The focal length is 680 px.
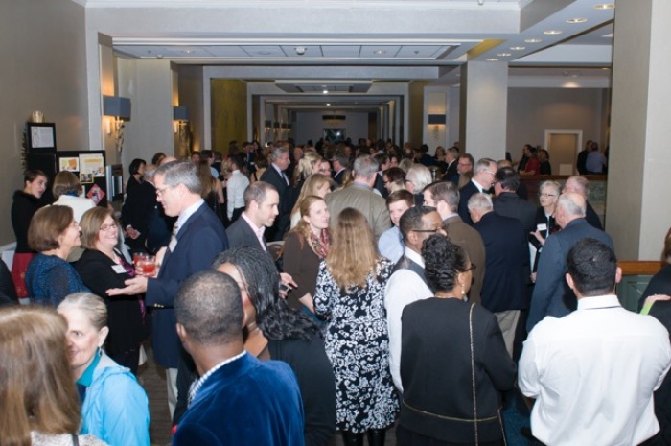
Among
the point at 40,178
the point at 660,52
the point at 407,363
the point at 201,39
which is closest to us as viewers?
the point at 407,363

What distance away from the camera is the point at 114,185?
29.7ft

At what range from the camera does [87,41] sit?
9.04 metres

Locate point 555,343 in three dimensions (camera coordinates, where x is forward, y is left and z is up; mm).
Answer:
(2479, -802, -440)

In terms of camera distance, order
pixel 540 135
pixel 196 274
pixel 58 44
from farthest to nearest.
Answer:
pixel 540 135
pixel 58 44
pixel 196 274

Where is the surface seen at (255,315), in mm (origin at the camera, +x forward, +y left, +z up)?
(2098, 247, -284)

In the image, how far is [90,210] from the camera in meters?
3.94

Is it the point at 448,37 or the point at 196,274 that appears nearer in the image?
the point at 196,274

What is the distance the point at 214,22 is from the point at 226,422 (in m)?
7.82

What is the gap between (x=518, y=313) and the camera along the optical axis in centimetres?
511

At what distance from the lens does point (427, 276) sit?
2.76 m

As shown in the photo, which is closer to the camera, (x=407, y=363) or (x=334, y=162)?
(x=407, y=363)

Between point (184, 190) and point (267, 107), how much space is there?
2562 cm

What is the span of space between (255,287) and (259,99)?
75.5 ft

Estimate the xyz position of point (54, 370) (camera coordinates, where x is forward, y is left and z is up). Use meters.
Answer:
(1.57, 0.65, -0.34)

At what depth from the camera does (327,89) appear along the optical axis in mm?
20703

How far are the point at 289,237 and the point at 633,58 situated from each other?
3.19 m

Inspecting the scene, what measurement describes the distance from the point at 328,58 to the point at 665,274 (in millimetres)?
9963

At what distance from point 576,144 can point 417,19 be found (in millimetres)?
14297

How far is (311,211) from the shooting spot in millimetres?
4383

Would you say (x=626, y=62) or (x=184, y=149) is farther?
(x=184, y=149)

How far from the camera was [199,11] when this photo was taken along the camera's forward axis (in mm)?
8656

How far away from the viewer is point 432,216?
11.5 ft
